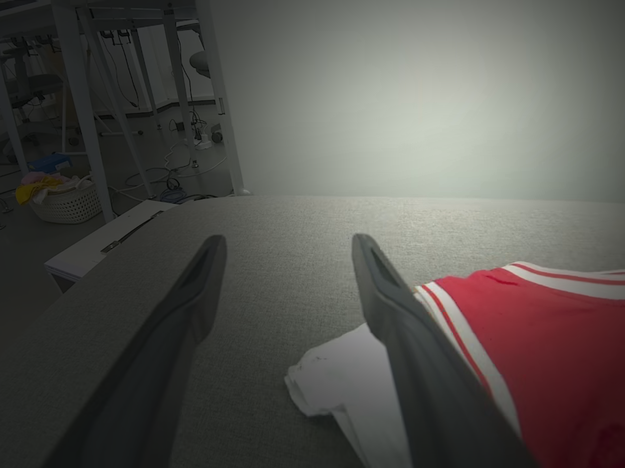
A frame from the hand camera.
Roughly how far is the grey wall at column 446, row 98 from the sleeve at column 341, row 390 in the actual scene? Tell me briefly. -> Looks like 532 mm.
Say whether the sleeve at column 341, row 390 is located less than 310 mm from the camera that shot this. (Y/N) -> Y.
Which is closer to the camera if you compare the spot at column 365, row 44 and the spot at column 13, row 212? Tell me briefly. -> Closer: the spot at column 365, row 44
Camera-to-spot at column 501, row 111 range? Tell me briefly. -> Around 557 mm.
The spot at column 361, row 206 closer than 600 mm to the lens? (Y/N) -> Y.
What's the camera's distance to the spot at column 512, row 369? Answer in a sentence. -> The spot at column 512, row 369 sits about 200 mm away.
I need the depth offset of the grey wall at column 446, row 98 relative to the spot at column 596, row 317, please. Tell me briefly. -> 342 mm farther.
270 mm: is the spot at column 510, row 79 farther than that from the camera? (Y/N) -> Y.
